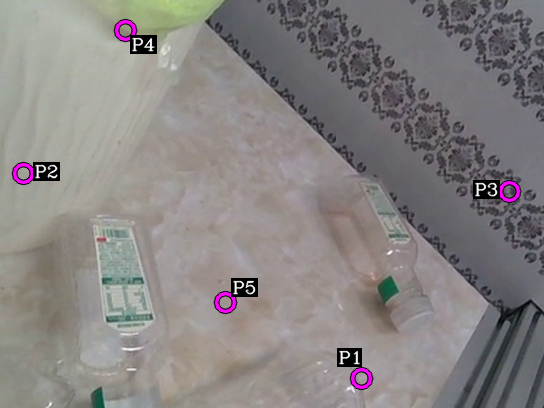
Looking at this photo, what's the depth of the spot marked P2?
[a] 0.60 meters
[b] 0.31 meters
b
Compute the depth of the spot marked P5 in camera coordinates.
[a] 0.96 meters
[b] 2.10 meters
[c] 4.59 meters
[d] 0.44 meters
d
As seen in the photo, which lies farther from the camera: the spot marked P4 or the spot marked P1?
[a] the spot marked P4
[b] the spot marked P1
b
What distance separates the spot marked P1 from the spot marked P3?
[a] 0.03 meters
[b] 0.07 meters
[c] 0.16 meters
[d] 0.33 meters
d
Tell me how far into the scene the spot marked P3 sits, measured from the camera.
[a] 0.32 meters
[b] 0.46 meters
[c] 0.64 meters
c
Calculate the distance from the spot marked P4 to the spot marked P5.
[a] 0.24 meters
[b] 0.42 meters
a
